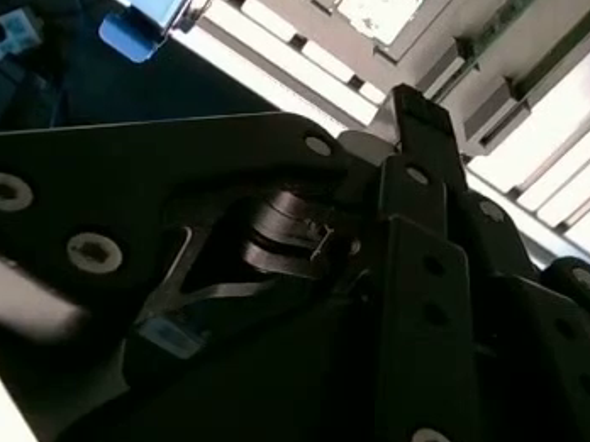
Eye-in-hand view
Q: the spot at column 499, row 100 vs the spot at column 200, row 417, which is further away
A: the spot at column 499, row 100
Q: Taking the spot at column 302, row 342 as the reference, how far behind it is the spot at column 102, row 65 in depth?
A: around 123.3cm
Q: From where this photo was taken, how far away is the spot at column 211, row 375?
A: around 7.2cm
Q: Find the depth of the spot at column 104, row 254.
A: around 8.0cm
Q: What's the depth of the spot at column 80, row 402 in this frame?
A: around 7.6cm
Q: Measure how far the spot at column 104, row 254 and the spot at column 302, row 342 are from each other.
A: around 2.6cm
